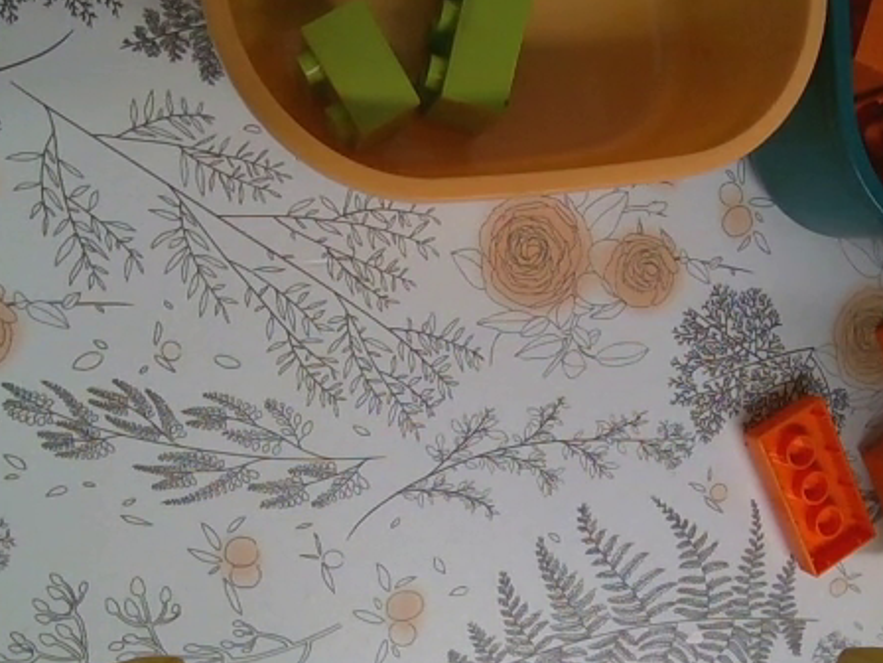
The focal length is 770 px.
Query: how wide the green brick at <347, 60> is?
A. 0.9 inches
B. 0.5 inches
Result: A. 0.9 inches
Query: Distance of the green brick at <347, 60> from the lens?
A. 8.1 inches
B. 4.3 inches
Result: A. 8.1 inches
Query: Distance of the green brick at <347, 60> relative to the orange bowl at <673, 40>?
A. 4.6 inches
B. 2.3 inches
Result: A. 4.6 inches
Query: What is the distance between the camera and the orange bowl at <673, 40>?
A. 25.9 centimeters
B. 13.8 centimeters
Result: A. 25.9 centimeters
